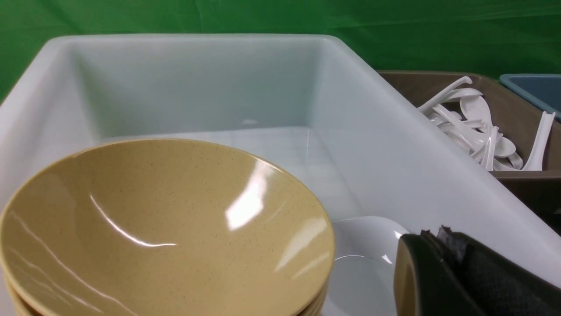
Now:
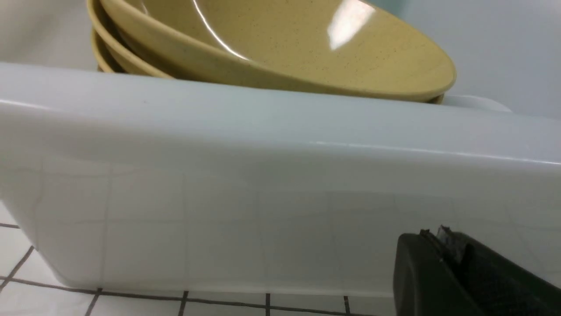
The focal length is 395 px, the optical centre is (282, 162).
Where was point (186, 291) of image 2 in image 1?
out of view
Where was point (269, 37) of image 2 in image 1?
[185, 203]
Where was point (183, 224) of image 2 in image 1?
out of view
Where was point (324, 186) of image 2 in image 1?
out of view
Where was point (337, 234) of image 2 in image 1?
out of view
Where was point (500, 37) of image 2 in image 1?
[386, 155]
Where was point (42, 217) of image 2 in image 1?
out of view
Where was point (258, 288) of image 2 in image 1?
out of view
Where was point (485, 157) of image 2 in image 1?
out of view
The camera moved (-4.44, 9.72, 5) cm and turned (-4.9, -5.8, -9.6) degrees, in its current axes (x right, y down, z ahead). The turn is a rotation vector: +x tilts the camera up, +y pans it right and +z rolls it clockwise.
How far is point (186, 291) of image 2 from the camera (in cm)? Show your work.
Same point in image 1: out of view, so can't triangulate
Depth by eye ≈ 23.1 cm
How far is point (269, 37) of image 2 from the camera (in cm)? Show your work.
Same point in image 1: (185, 203)
Lens distortion: small
Corrected for the turn = (185, 203) rotated by (4.9, 5.8, 9.6) degrees = (224, 156)
Parallax in y = 156 - 37 = 119 px
Pixels from centre = 156 - 162 = -6 px
Depth = (focal length · move down - pixels from centre · move ahead) / parallax = (395 · 9.72 - (-6) · 5) / 119 = (3839.4 - (-30)) / 119 = 3869.4 / 119 = 32.5 cm
